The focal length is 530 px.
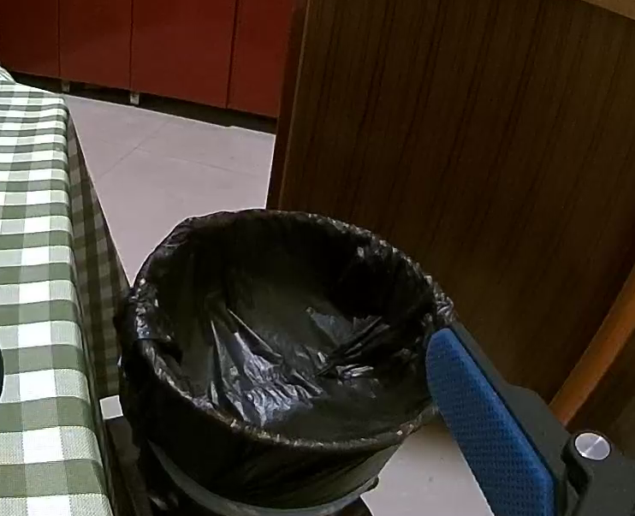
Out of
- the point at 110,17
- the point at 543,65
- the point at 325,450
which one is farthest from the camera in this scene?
the point at 110,17

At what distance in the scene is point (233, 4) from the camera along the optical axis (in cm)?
156.6

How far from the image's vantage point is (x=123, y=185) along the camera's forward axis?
141.8cm

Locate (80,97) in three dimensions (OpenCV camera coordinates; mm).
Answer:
(-936, -635, 1878)

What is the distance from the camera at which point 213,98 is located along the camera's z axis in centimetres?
177.1

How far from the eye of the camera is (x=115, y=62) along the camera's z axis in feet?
5.703

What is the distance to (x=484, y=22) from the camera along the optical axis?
53.5 centimetres

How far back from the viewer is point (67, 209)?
27.2 centimetres

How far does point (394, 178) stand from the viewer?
2.168 feet

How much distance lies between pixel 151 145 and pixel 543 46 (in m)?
1.374

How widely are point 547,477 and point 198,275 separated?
1.106 ft

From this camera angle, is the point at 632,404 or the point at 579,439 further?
the point at 632,404

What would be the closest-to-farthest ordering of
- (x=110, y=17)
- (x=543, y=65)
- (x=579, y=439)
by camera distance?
(x=579, y=439)
(x=543, y=65)
(x=110, y=17)

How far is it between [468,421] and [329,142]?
1.889ft

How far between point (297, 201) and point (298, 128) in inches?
4.06

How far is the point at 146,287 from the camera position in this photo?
31.6cm

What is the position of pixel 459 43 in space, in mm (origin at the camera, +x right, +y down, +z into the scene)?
(172, -237, 554)

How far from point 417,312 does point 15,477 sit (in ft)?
0.991

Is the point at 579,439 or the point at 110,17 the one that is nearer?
the point at 579,439

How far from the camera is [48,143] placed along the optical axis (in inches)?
12.94

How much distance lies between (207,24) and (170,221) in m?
0.749

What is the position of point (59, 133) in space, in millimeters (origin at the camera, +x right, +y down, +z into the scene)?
(-189, -91, 347)
